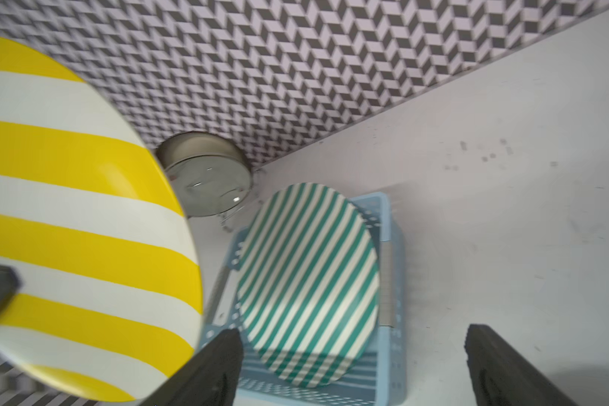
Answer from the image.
- How big is the sideways gap from the hand to the yellow plate seen at <70, 210>, and which way?
A: left 16.8cm B: right 16.8cm
- A
- What vertical jog, in the gripper's frame, puts the fingertips in line with the yellow plate seen at <70, 210>?
- Up 0.3cm.
- How far ahead of the fingertips is the yellow plate seen at <70, 210>, measured along the gripper's pointing direction?
A: 7.5cm B: 4.1cm C: 2.3cm D: 13.5cm
- A
